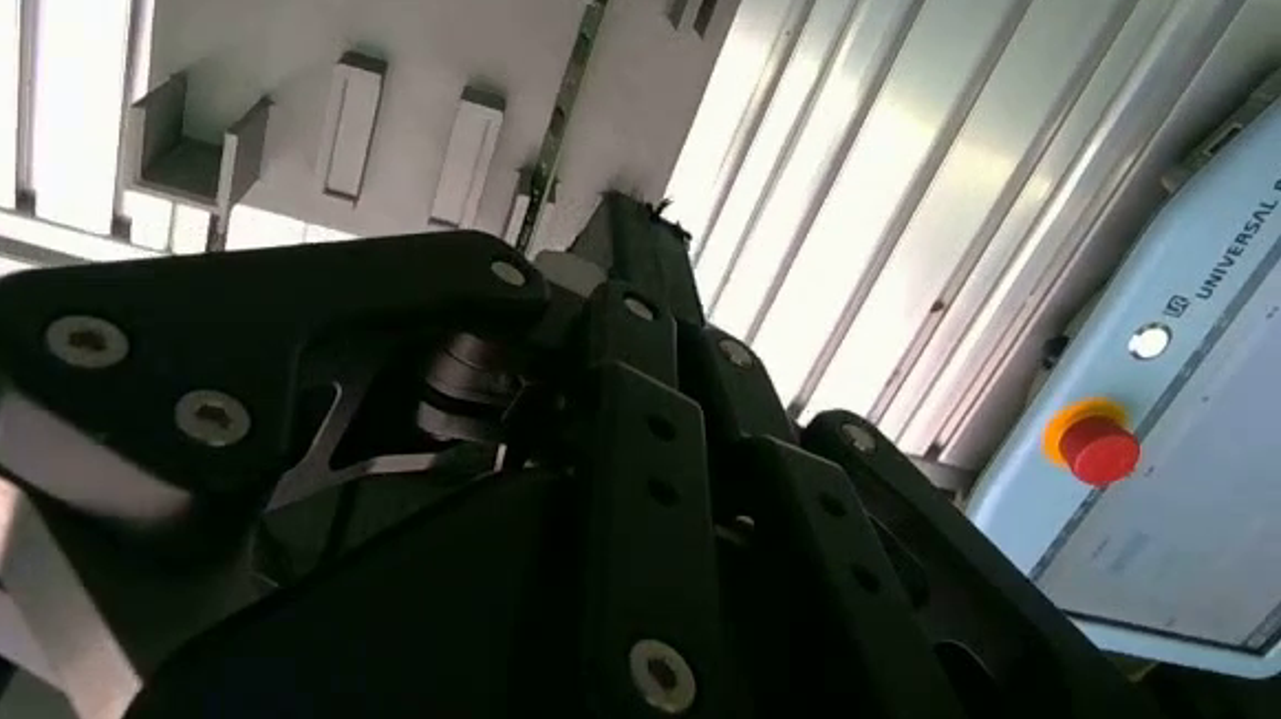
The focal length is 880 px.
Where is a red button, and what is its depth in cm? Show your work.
Location: (1099, 448)
Edges: (1072, 424), (1125, 477)
Span in the image = sqrt((1125 - 1072)^2 + (477 - 424)^2) = 75 px
Real span: about 3.1 cm
Distance from the camera = focal length * real span / span in the image = 880 * 3.1 / 75 = 36.4 cm
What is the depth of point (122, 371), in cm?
7.2
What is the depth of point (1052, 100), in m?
0.35
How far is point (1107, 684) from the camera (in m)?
0.09
